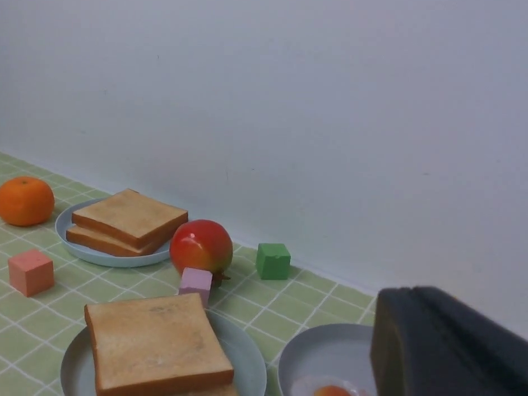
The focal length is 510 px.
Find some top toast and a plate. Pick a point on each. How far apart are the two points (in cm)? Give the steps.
Top toast: pixel (158, 354), depth ≈ 44.4 cm
Plate: pixel (240, 349), depth ≈ 51.1 cm
Difference across the image ≈ 7.7 cm
Depth difference = 51.1 - 44.4 = 6.7 cm
Distance = sqrt(difference across the image^2 + depth difference^2) = sqrt(7.7^2 + 6.7^2) = 10.2 cm
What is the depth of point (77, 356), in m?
0.482
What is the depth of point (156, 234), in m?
0.675
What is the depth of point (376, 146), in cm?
59.5
